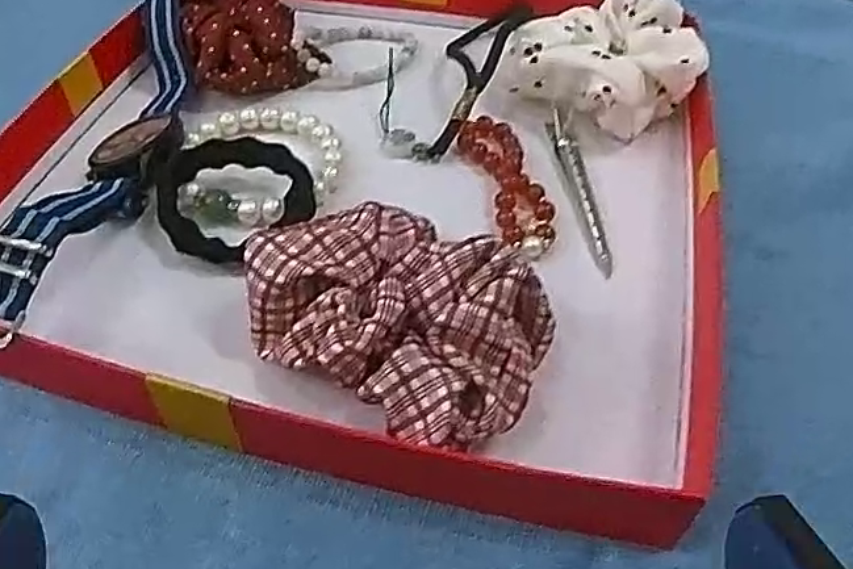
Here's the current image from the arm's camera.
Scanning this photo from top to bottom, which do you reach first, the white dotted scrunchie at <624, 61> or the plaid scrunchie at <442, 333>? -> the white dotted scrunchie
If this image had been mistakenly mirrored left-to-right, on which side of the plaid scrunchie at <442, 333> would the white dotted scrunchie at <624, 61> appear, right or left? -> left
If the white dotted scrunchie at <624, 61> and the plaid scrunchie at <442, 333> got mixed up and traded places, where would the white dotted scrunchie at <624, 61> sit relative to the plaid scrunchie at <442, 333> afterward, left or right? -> left
